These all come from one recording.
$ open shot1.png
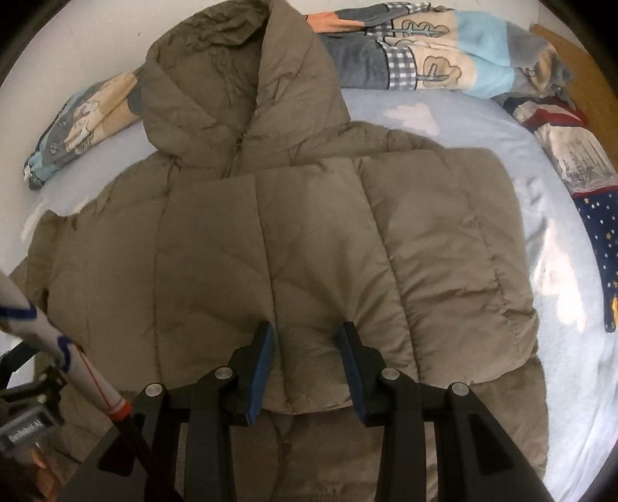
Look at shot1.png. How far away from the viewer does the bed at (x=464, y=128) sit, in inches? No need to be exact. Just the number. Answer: 11
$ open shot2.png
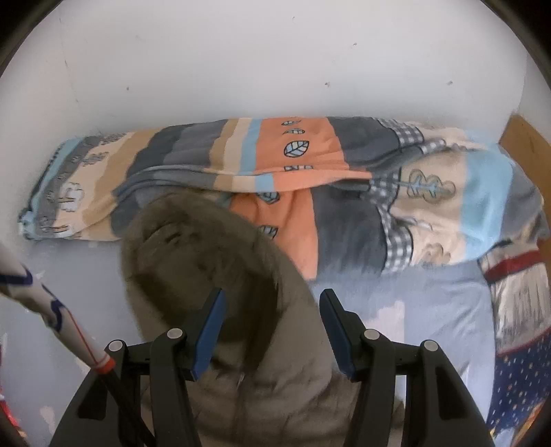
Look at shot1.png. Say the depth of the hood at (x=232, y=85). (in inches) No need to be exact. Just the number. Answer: 11
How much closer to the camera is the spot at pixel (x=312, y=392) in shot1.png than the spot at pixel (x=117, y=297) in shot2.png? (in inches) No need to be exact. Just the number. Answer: 9
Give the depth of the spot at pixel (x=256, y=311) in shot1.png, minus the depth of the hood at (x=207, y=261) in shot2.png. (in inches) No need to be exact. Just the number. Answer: -6
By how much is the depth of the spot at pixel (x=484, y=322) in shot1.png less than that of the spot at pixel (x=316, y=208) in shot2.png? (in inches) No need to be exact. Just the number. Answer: 9
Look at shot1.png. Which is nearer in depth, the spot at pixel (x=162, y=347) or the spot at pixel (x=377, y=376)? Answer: spot at pixel (x=377, y=376)
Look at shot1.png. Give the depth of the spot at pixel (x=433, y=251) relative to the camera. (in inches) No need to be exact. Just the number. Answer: 5
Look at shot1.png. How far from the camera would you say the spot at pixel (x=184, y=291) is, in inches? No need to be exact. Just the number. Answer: 5
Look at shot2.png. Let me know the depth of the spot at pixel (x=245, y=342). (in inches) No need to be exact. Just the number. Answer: 11
